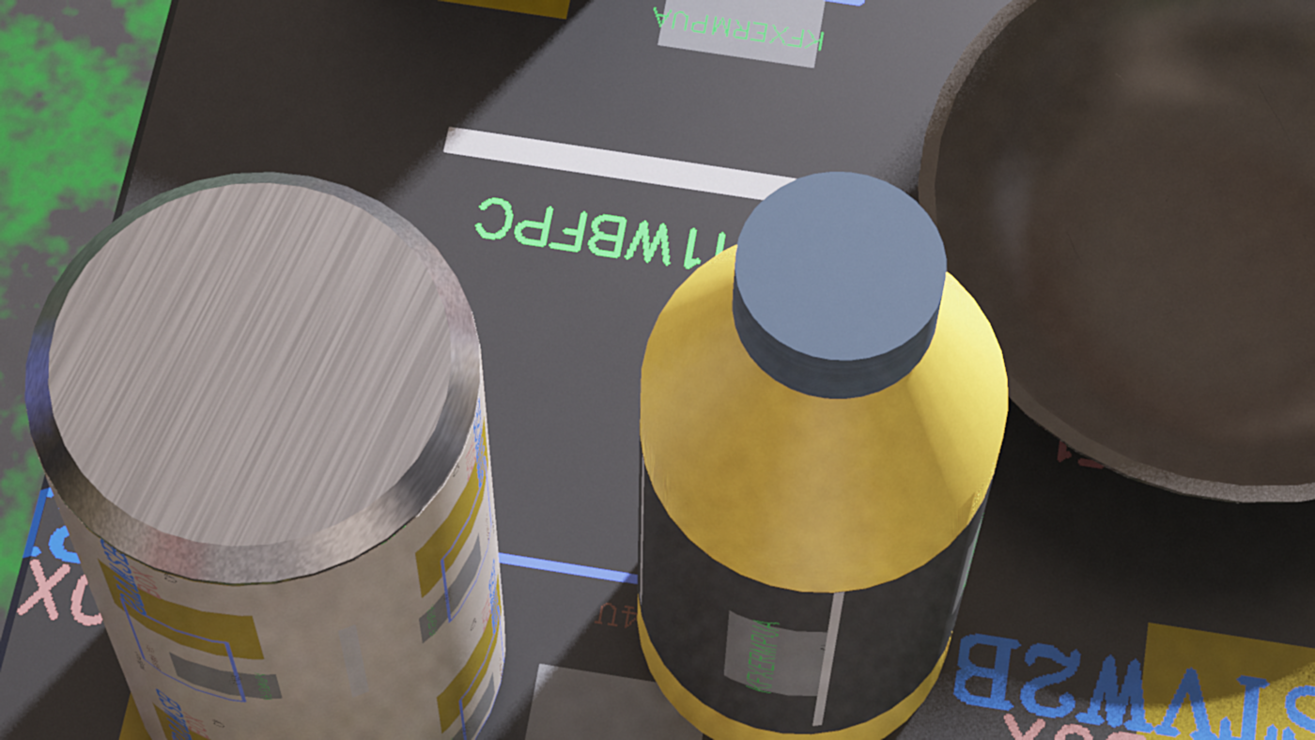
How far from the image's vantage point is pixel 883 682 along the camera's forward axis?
54.7cm

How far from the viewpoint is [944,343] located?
0.48m

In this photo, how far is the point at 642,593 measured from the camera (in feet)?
1.84

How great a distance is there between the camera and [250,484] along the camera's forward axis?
46.4 centimetres

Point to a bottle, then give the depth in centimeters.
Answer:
(813, 468), 48.0 centimeters

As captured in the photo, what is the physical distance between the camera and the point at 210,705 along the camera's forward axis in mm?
514

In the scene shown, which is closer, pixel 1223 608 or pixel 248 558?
pixel 248 558

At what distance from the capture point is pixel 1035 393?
587 millimetres

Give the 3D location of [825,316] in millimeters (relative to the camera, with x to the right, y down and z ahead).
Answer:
(24, -8, 461)

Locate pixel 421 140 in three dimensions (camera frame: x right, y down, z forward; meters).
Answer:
(-0.045, -0.044, 0.628)

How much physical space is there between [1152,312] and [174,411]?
0.703 feet

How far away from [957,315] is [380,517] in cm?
9.3

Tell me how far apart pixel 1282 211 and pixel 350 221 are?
0.697 feet

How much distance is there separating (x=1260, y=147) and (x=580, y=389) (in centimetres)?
13.8

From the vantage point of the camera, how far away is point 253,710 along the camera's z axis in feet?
1.68

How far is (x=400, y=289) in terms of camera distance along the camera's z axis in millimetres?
478

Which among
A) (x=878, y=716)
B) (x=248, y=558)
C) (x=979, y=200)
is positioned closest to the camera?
(x=248, y=558)

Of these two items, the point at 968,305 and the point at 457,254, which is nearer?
the point at 968,305
